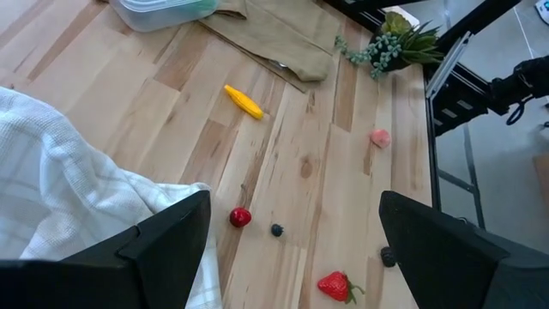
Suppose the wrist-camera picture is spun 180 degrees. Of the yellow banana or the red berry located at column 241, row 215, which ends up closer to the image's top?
The red berry
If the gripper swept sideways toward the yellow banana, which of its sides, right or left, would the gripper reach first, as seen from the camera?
Right
